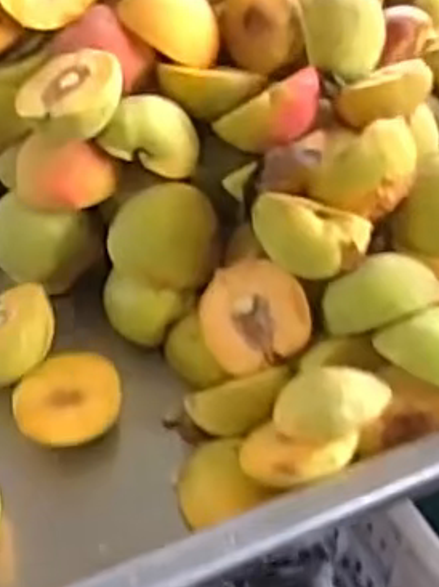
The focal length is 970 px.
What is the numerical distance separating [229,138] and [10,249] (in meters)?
0.142

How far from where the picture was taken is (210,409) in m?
0.508

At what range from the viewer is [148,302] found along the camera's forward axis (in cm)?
54.5

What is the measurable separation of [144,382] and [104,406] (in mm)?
54

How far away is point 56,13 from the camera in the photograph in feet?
1.833

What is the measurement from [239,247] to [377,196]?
3.43 inches

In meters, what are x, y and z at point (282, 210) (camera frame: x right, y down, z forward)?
(0.032, -0.043, 0.498)

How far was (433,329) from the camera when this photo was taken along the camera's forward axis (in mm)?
473

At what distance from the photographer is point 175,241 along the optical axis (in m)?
0.530

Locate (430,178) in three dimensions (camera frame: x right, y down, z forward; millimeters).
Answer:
(112, -61, 516)

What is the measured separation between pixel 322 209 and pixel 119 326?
145mm

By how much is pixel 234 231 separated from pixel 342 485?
16.3cm

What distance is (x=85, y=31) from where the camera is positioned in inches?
21.98

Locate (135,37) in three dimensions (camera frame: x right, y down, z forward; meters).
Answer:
(-0.049, -0.149, 0.564)

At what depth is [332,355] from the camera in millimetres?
508

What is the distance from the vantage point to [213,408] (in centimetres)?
50.8

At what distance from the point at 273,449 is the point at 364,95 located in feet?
0.662

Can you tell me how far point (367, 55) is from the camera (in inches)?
21.73
